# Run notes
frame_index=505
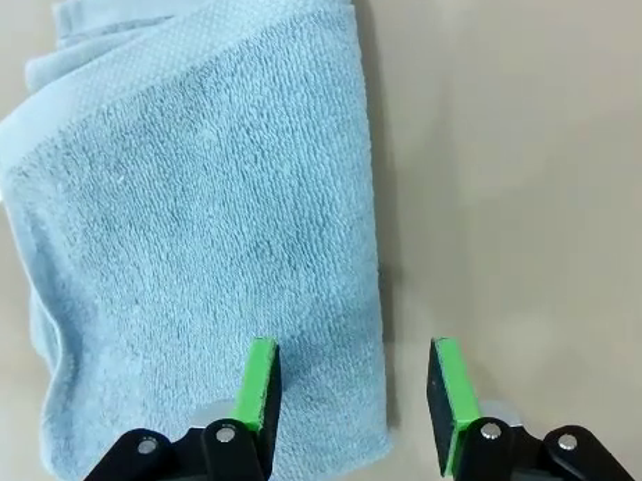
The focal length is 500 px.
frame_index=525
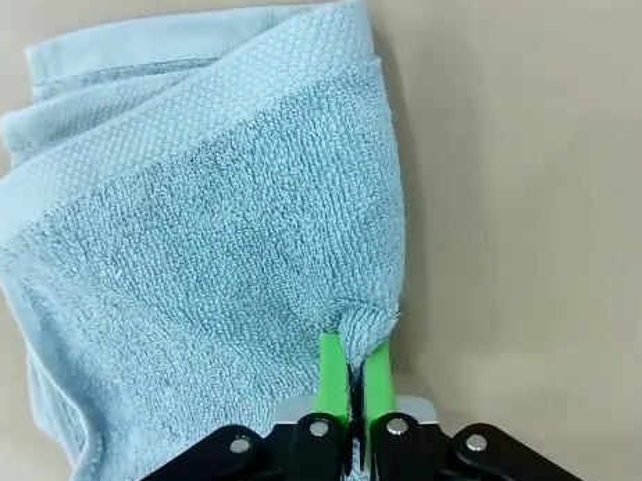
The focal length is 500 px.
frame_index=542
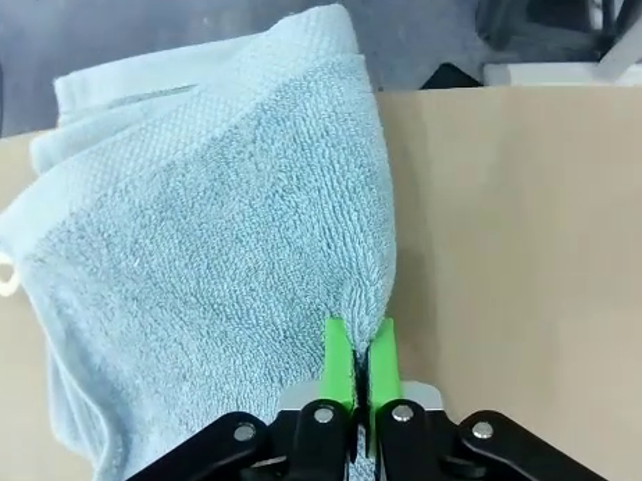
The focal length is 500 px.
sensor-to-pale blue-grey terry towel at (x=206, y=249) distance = 15.6 centimeters
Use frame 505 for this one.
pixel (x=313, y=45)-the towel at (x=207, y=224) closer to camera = Pixel (x=313, y=45)
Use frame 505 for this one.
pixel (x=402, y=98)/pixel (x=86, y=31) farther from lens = Pixel (x=86, y=31)
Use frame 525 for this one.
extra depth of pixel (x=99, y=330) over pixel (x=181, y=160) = 2.4 centimeters
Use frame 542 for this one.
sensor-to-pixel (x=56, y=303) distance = 16.8 centimeters
